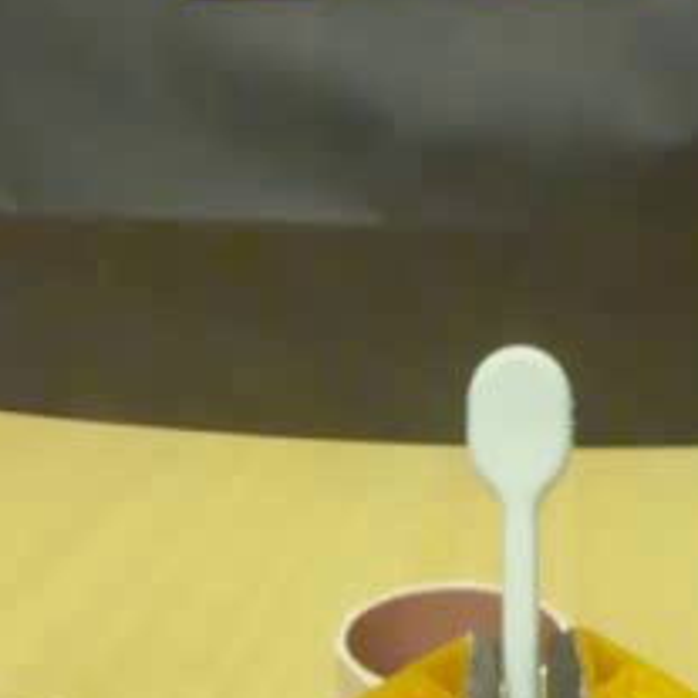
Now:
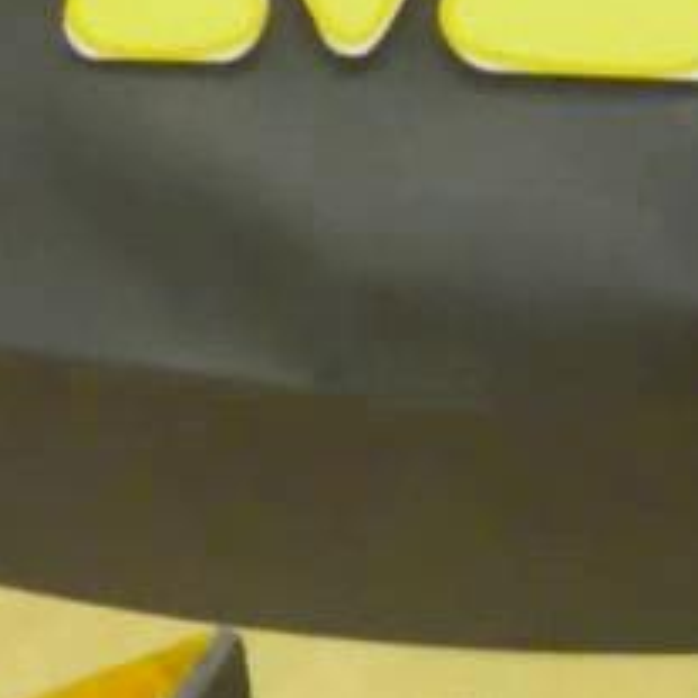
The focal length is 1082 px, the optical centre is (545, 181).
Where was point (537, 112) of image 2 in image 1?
[542, 5]
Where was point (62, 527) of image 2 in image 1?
[193, 360]
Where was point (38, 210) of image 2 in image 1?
[165, 110]
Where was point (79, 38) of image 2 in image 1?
out of view
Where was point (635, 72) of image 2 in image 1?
out of view
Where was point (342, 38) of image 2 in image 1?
out of view
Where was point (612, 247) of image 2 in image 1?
[604, 106]
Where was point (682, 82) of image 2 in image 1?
out of view
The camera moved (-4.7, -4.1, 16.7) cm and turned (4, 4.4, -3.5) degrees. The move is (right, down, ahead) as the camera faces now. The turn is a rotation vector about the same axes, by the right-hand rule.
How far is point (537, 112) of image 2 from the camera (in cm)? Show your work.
In image 1: (542, 5)
Lens distortion: too large to triangulate
Estimated depth ≈ 53.2 cm
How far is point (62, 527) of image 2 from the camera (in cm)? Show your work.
In image 1: (193, 360)
Lens distortion: too large to triangulate
Estimated depth ≈ 53.4 cm
